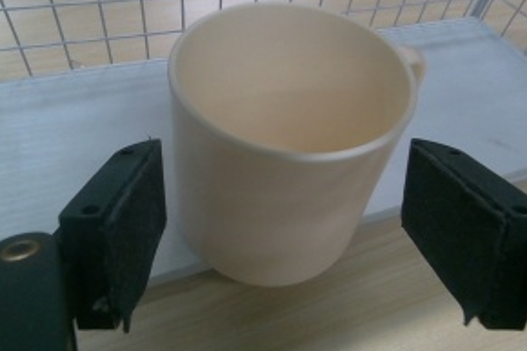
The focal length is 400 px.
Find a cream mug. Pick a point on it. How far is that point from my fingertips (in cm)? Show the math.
Where the fingertips would meet: pixel (279, 168), depth ≈ 11.4 cm
Cream mug: pixel (295, 84), depth ≈ 17.8 cm
Ahead = object depth - fingertip depth = 17.8 - 11.4 = 6.4 cm
Right of the fingertips ≈ 1.3 cm
Down from the fingertips ≈ -3.3 cm
Distance = √(ahead² + right² + down²) = √(6.4² + 1.3² + (-3.3)²) = 7.3 cm
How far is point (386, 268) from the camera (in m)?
0.200
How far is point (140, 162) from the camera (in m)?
0.088
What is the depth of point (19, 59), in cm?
28.2
